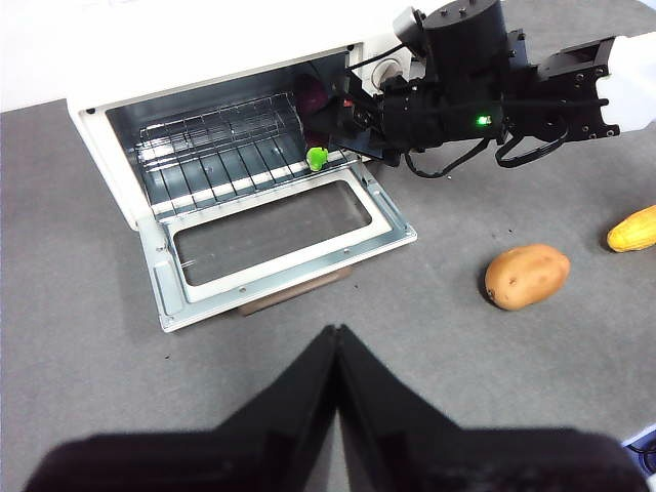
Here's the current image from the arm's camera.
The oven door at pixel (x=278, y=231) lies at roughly 59.7 centimeters from the camera.
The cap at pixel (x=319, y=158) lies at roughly 57.4 centimeters from the camera.
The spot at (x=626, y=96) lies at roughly 37.1 centimeters from the camera.
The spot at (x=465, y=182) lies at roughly 64.6 centimeters from the camera.
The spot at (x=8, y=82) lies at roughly 72.4 centimeters from the camera.
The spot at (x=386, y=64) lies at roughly 52.3 centimeters from the camera.
